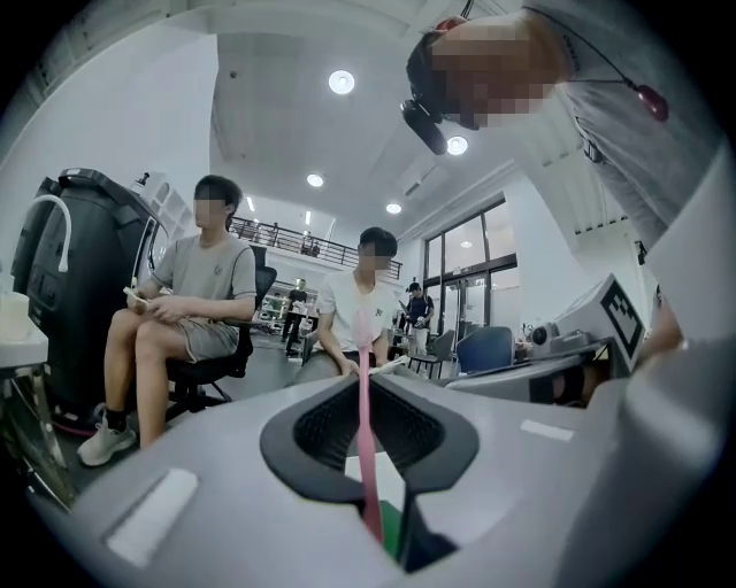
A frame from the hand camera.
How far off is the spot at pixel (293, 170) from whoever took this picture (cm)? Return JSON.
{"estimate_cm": 501.1}
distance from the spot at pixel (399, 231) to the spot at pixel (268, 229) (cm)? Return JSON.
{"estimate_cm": 536.4}
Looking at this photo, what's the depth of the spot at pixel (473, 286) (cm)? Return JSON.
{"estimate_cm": 438.1}
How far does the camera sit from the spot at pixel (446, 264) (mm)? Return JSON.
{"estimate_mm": 5469}
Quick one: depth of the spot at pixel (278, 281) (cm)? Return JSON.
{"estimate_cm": 585.7}
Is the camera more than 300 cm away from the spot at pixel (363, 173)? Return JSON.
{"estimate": true}
